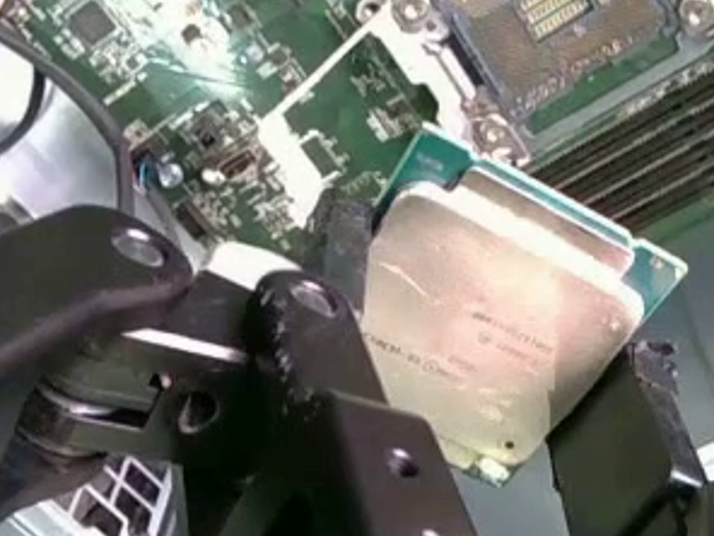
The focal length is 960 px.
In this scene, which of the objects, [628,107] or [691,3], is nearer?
[691,3]

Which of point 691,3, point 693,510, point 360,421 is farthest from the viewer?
point 691,3

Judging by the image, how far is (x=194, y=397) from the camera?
11.2 cm

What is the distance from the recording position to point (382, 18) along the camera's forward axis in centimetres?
29.0

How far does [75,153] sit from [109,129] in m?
0.037

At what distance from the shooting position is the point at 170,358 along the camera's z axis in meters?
0.108

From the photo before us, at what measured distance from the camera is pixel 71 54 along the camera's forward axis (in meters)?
0.313

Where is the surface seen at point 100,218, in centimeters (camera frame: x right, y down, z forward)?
(-2.8, -0.5, 11.0)

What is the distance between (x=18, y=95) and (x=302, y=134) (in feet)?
0.317

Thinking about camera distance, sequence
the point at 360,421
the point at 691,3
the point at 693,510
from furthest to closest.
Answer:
the point at 691,3, the point at 693,510, the point at 360,421

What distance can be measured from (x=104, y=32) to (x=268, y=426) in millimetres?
234

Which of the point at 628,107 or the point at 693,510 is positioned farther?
the point at 628,107

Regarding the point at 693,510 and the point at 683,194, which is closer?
the point at 693,510

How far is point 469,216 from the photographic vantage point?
0.140 m

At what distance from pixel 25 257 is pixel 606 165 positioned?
248mm

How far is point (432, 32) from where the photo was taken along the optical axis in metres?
0.296

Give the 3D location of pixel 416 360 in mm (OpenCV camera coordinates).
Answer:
(9, 15, 149)

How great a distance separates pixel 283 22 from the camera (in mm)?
303

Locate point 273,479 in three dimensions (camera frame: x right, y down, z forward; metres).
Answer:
(-0.008, 0.021, 0.096)

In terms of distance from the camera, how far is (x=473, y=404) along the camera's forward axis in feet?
0.498

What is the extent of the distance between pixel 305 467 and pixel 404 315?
59mm

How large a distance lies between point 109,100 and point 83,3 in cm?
3.0

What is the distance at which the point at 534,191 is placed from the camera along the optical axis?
0.473 feet
